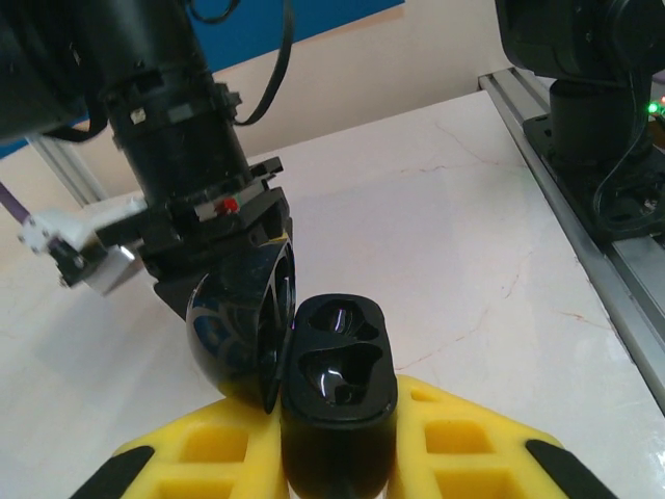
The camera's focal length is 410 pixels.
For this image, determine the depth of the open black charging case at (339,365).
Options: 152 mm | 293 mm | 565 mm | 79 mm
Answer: 79 mm
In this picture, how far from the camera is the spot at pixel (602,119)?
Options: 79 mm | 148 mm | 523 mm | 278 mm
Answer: 278 mm
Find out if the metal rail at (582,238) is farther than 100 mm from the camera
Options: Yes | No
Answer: Yes
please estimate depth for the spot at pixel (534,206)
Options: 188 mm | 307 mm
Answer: 307 mm
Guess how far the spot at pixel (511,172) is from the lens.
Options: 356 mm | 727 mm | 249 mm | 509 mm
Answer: 356 mm
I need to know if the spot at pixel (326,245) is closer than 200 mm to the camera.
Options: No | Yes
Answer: No
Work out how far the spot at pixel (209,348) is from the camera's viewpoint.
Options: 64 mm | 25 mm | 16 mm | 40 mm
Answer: 64 mm
